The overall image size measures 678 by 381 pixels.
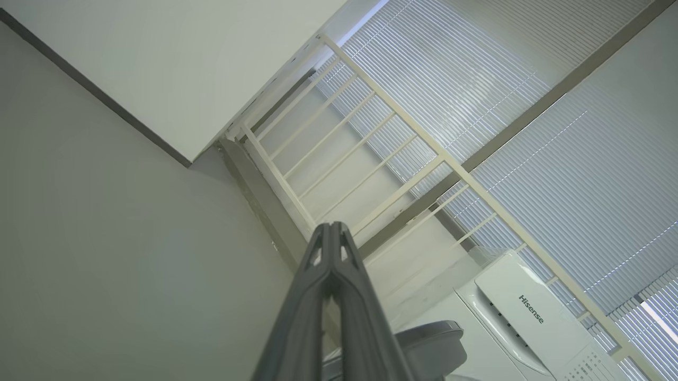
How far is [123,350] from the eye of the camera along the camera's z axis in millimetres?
587

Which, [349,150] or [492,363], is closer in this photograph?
[492,363]

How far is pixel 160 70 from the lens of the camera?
3.620 feet

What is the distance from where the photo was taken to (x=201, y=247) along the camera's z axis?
101.0 centimetres

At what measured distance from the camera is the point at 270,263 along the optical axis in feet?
4.113

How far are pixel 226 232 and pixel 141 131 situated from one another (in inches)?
26.25

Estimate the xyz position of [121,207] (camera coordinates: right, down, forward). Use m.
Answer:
(-0.744, 0.086, 0.865)

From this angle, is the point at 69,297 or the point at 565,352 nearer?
the point at 565,352

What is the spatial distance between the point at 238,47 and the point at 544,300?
1.300m

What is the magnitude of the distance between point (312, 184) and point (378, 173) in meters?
0.352

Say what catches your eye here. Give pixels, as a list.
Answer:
- white railing (371,132)

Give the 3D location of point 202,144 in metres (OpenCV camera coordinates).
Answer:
(-0.682, -0.191, 1.287)

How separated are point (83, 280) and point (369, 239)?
102.8cm

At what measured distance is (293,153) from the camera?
4.735ft

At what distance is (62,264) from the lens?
61.5 centimetres

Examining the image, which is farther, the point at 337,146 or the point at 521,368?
the point at 337,146

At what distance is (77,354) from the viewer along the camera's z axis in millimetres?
515

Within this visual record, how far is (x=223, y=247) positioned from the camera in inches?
43.32
